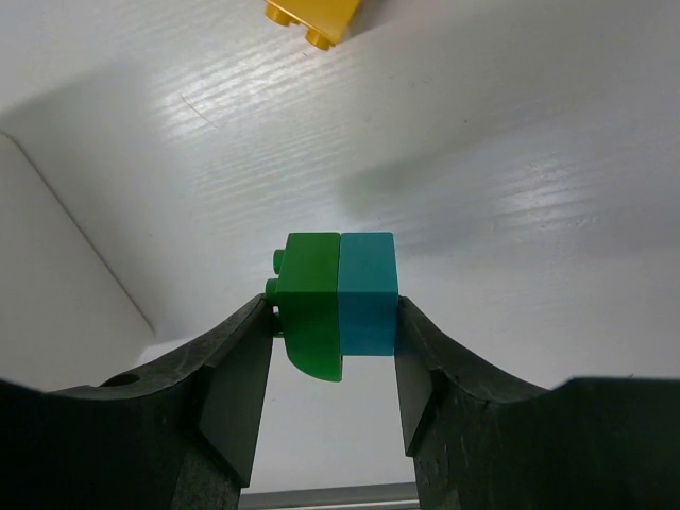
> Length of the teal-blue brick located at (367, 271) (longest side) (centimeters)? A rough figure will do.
4 cm
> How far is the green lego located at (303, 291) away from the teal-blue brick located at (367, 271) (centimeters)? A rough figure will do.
2 cm
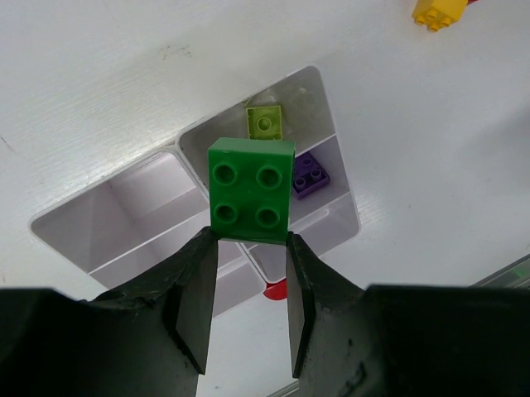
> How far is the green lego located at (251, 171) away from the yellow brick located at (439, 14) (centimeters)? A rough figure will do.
29 cm
